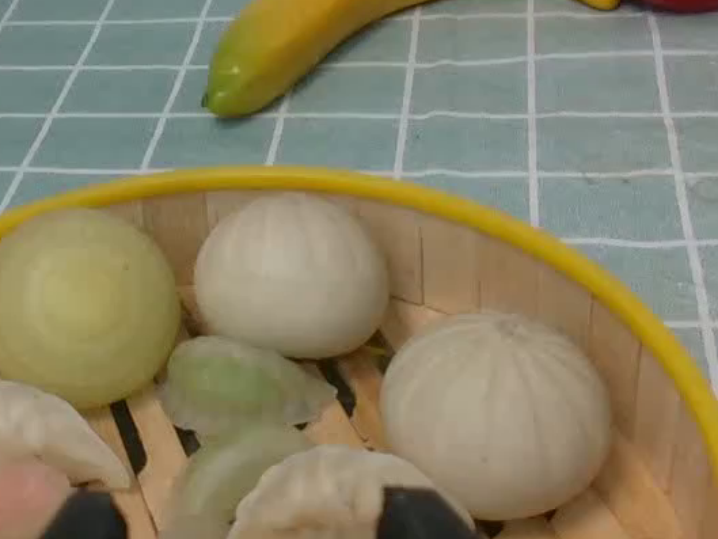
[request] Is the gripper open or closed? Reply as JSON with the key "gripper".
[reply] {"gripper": "open"}
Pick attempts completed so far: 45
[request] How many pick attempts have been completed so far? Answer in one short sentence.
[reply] So far, 45 pick attempts have been completed.
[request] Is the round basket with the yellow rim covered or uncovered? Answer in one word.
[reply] Uncovered
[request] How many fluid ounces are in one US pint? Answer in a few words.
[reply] 16 US fluid ounces
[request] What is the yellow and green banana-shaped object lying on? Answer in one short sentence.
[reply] It is lying on a checked cloth.
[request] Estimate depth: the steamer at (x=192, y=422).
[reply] 12.8in
